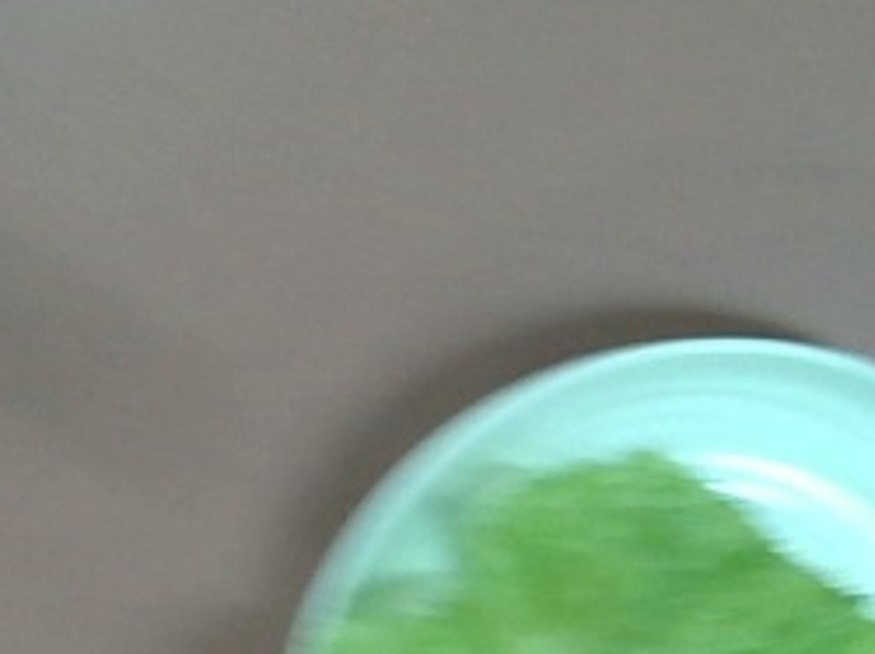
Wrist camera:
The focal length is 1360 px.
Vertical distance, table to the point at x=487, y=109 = 0.0 cm
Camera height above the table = 33.7 cm
